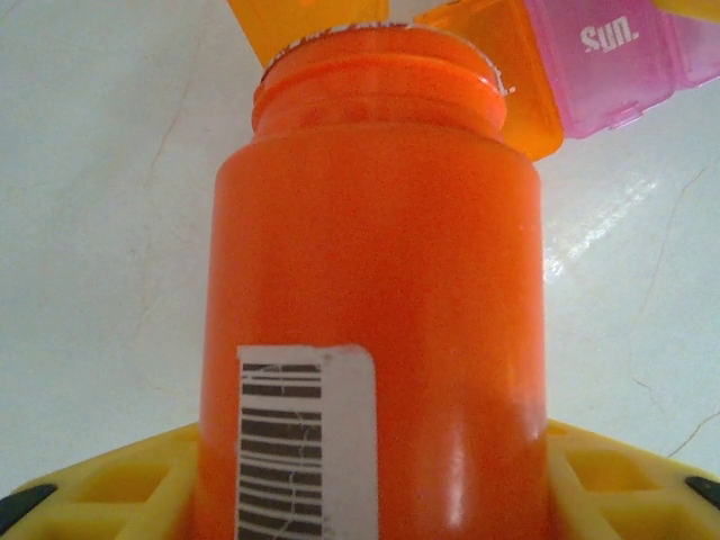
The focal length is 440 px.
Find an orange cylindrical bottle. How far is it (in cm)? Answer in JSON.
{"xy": [376, 219], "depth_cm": 5.6}
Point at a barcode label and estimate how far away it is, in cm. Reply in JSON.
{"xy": [308, 432], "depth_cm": 5.4}
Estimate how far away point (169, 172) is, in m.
0.120
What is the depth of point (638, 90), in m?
0.102
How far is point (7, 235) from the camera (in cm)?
12.1
